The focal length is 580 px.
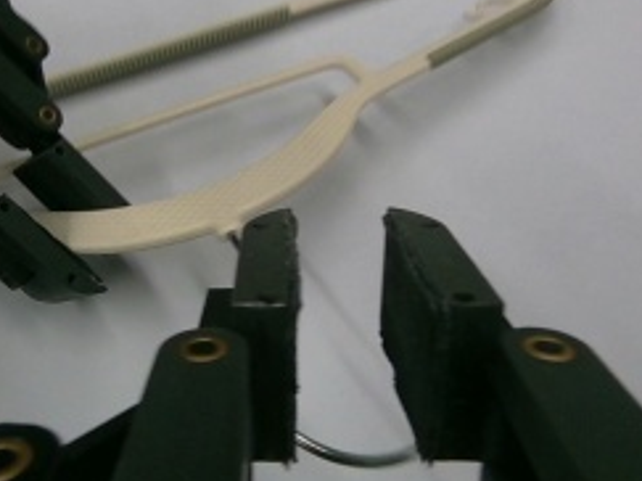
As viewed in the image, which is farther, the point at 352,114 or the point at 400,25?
the point at 400,25

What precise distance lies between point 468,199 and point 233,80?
0.360ft

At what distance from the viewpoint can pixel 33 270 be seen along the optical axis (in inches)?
6.21

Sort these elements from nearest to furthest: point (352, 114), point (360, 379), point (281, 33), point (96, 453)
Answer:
1. point (96, 453)
2. point (360, 379)
3. point (352, 114)
4. point (281, 33)

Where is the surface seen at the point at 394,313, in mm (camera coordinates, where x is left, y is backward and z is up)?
(-12, -95, -12)

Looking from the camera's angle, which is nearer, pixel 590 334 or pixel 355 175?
pixel 590 334

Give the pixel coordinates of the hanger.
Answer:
[299,154]

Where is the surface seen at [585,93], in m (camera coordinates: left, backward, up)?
(-0.110, -0.244, 0.062)

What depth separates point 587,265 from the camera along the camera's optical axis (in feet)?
0.653

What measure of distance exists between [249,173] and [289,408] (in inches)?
4.27

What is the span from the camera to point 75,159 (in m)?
0.172

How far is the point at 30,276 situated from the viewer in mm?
159

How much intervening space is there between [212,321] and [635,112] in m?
0.222

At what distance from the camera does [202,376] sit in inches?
2.61

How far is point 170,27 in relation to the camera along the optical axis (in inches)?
10.21

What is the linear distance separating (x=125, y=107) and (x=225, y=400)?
0.645 ft

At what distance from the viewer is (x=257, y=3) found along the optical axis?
27.0 cm

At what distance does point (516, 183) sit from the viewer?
0.712 ft
